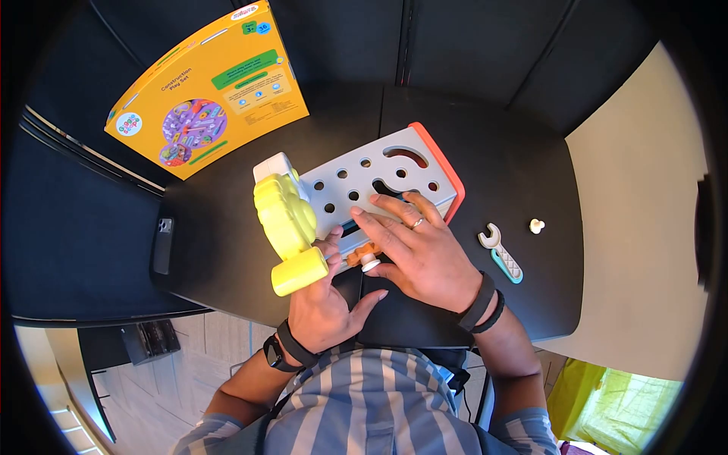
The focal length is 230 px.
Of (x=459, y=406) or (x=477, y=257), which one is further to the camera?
(x=459, y=406)

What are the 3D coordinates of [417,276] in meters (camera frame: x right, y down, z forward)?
(0.061, 0.044, 0.235)

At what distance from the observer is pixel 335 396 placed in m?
0.28

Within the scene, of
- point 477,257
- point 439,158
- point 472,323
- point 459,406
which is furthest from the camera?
point 459,406

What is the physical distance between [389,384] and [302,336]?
0.16m

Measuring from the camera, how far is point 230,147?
0.49 metres

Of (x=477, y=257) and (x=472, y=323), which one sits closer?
(x=472, y=323)

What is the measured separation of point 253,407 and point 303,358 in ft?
0.57

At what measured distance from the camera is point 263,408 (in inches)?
11.76

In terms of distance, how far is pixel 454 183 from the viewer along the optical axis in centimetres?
28.8

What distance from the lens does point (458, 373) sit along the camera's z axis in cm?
45.1

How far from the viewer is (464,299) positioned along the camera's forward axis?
0.24 metres

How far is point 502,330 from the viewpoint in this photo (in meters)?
0.25

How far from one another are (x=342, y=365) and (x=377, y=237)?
0.25m

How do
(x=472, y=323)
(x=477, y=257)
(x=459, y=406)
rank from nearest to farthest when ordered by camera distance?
(x=472, y=323) < (x=477, y=257) < (x=459, y=406)

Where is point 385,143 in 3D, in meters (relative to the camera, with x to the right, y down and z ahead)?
(0.038, -0.127, 0.310)

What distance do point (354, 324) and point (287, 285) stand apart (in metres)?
0.16

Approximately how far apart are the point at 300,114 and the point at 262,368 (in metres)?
0.52

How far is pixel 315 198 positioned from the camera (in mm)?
302

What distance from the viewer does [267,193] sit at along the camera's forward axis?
163 mm

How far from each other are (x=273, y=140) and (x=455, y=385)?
0.74 metres

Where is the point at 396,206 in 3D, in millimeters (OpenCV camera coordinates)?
(43, -31, 261)
